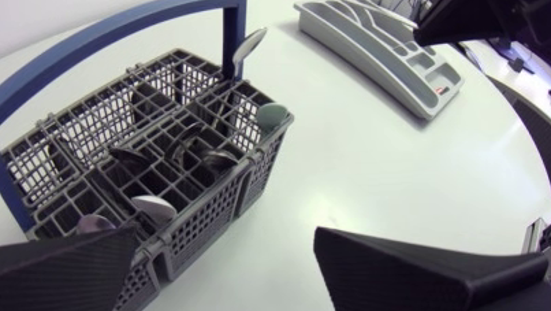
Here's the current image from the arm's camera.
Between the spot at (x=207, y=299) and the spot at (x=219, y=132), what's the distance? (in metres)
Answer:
0.155 metres
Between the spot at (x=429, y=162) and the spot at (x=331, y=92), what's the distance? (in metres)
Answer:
0.201 metres
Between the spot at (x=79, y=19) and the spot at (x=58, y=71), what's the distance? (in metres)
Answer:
0.548 metres
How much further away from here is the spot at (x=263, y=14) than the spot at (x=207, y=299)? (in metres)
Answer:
0.395 metres
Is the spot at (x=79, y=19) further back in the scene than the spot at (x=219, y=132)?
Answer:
yep
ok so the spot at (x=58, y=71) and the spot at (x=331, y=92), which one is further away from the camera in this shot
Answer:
the spot at (x=331, y=92)
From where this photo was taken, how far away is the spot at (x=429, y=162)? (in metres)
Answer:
0.460 metres
